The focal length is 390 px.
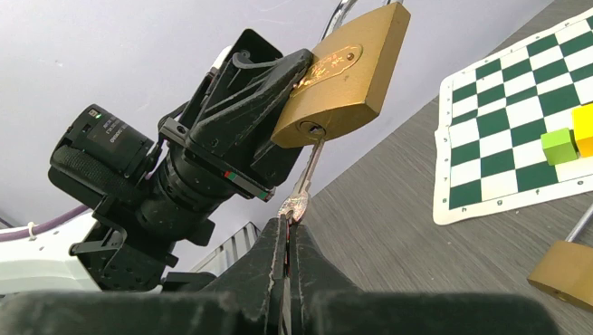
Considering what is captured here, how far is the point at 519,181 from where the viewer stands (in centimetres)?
41.5

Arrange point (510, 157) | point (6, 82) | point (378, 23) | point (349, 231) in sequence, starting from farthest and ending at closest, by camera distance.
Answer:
point (6, 82) > point (349, 231) > point (510, 157) > point (378, 23)

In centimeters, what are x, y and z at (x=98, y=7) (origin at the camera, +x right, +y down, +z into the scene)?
(-28.5, -22.9, 57.0)

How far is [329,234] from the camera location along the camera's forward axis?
56.7 centimetres

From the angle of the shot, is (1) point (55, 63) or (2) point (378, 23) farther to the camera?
(1) point (55, 63)

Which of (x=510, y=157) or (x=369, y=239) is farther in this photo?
(x=369, y=239)

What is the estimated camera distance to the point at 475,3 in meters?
0.683

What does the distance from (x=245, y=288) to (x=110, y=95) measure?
0.619 metres

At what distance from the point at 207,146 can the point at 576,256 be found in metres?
0.300

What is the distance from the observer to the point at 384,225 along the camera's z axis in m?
0.503

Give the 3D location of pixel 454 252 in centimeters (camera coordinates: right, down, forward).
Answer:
(16.4, 8.8, 40.3)

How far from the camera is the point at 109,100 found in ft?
2.032

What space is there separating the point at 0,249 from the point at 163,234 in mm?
173

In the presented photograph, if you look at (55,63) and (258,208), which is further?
(258,208)

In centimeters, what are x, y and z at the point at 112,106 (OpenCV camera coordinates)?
(-29.2, -9.6, 62.3)

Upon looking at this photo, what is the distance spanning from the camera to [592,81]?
45.1 centimetres

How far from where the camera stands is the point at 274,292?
0.263 ft

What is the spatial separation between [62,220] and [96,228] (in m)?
0.049

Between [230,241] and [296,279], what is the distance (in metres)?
0.671

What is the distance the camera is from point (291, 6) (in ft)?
2.052

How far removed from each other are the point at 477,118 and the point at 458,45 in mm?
230

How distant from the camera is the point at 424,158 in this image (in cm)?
55.0

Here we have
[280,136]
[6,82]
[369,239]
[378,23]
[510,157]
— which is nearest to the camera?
[378,23]
